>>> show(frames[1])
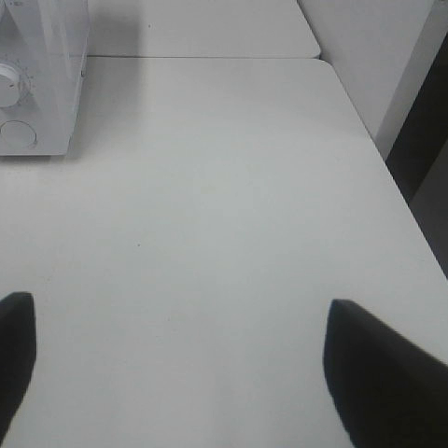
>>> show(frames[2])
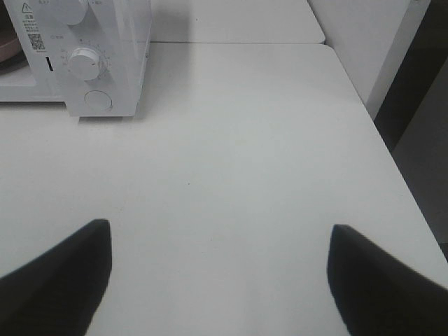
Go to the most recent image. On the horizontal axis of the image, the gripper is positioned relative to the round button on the right.
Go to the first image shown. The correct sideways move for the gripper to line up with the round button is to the left.
